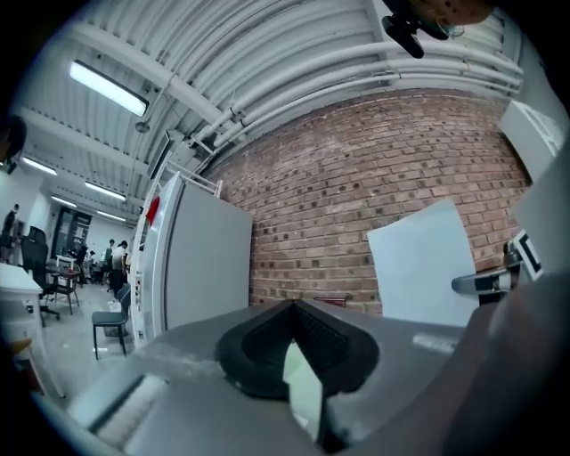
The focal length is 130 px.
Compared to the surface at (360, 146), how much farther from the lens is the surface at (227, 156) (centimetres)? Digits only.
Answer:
86.4
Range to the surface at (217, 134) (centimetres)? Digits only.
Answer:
135.5
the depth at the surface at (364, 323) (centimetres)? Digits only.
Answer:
6.1
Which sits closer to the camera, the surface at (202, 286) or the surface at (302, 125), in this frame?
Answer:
surface at (202, 286)
